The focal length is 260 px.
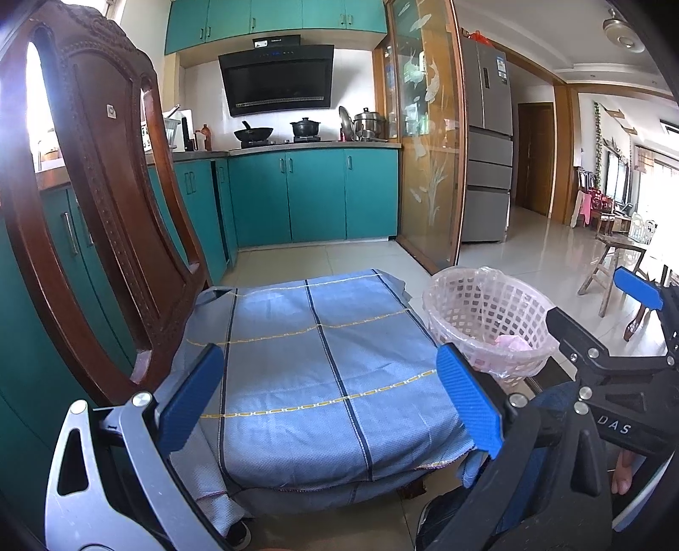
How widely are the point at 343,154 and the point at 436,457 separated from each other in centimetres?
184.9

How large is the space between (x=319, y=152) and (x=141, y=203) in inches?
63.54

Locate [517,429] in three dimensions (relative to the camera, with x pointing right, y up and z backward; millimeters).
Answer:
(56, -46, -51)

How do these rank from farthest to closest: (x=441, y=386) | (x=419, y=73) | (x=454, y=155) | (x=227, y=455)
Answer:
1. (x=419, y=73)
2. (x=454, y=155)
3. (x=441, y=386)
4. (x=227, y=455)

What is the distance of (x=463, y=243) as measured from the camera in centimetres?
203.8

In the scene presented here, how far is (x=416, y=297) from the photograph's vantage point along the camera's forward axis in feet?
4.386

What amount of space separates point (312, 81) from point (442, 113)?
1.196 meters

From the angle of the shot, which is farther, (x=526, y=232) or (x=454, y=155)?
(x=526, y=232)

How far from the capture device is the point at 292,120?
1.996 metres

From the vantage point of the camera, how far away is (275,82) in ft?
5.543

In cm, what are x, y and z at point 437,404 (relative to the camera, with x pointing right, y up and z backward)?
(13.6, -16.6, -27.6)

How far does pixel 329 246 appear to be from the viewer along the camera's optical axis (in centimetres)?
199.6

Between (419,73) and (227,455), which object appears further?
(419,73)

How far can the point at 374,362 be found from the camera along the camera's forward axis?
35.8 centimetres

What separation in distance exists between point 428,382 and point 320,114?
231.3 cm

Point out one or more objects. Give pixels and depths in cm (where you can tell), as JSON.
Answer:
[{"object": "glass sliding door", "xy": [429, 148]}, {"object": "blue cloth", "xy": [323, 365], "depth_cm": 36.5}]

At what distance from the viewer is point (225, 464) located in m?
0.216

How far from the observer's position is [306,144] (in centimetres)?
167.7
